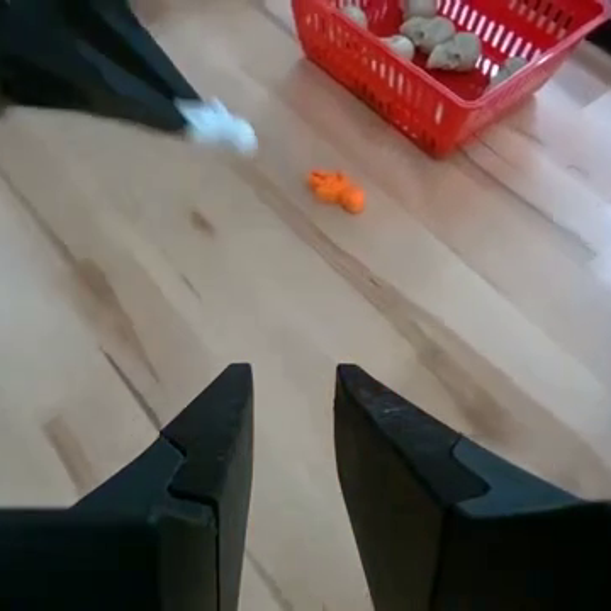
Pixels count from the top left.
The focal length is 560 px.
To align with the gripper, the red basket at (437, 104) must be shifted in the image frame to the left.
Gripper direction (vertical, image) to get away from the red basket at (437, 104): down.
